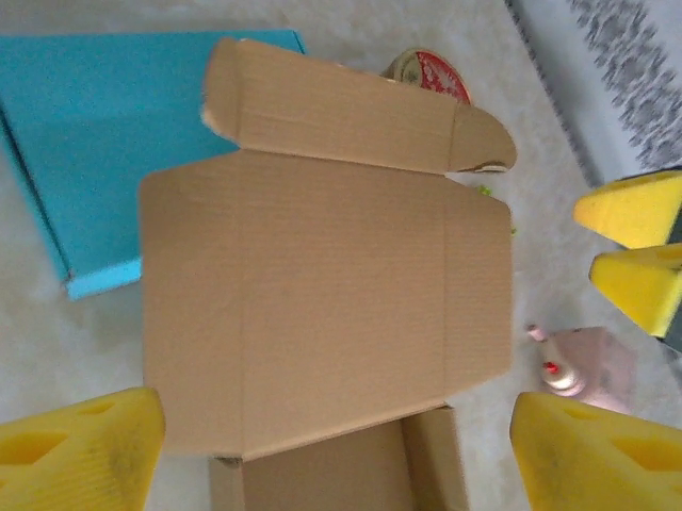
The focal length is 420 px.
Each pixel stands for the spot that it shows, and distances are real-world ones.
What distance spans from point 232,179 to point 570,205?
475 mm

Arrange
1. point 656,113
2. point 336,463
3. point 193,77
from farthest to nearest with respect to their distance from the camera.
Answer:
point 656,113, point 336,463, point 193,77

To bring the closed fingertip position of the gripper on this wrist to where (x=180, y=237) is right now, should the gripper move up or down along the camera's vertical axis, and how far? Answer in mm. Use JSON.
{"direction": "up", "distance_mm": 43}

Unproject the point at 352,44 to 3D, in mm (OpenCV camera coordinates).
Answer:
(17, -196, 380)

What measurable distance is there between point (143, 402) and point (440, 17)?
19.99 inches

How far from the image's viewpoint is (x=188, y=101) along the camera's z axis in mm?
251

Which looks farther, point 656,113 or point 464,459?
point 656,113

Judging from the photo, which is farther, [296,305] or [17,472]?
[296,305]

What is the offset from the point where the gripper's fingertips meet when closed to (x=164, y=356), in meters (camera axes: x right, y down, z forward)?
(-0.072, 0.007, 0.082)

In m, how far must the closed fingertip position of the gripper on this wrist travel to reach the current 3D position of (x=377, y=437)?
0.23

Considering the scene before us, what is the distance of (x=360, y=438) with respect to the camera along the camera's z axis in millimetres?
297

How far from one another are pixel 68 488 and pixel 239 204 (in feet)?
0.49

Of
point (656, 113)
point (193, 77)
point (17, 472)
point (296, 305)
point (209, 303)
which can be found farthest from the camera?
point (656, 113)

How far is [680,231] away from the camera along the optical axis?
0.829 feet

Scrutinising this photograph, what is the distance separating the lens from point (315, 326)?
0.22 metres

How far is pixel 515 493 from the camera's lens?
1.197ft

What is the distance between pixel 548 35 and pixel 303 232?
1.941ft

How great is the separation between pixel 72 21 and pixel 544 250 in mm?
473

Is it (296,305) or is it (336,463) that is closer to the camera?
(296,305)

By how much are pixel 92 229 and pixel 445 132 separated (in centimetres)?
21.3

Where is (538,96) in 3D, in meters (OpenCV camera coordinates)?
(0.267, -0.212, 0.542)

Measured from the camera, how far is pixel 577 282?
494mm

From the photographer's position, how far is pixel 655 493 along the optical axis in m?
0.06

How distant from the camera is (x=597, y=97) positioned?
0.58m

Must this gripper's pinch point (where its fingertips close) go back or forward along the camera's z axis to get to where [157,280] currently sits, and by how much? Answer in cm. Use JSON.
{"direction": "forward", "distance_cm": 7.9}

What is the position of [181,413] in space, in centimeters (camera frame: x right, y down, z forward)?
(-6.6, 6.7, 18.1)

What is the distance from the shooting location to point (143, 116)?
23.5 cm
